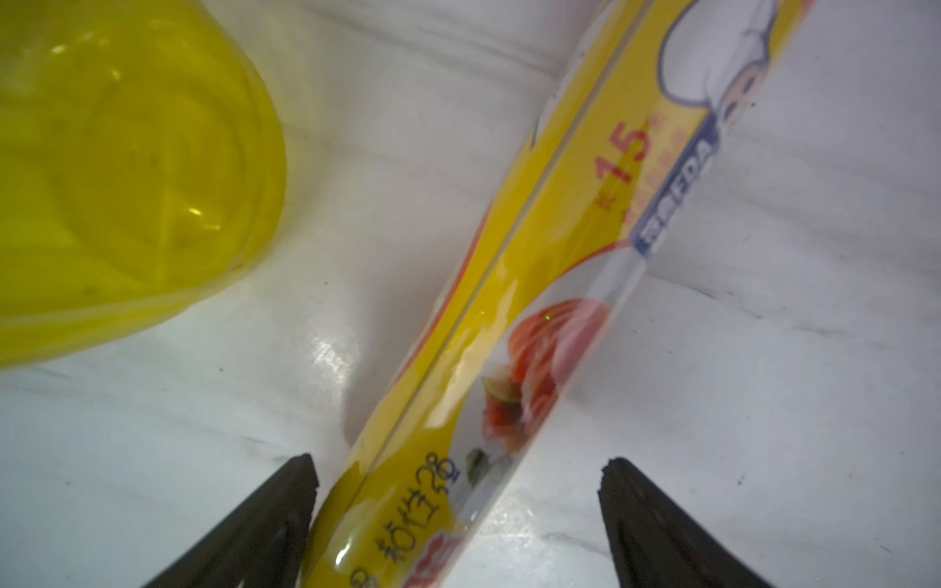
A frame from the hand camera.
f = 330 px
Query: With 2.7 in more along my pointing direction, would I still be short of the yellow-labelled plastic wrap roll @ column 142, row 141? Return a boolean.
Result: False
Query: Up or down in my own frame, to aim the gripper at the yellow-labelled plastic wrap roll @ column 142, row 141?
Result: Up
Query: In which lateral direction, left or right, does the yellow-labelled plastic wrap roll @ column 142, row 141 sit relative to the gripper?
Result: left
